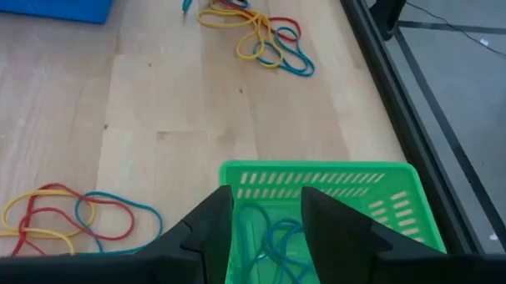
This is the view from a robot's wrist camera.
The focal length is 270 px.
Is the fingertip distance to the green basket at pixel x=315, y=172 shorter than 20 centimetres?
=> Yes
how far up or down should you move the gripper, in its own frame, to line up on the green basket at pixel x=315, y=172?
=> Down by 3.1 centimetres
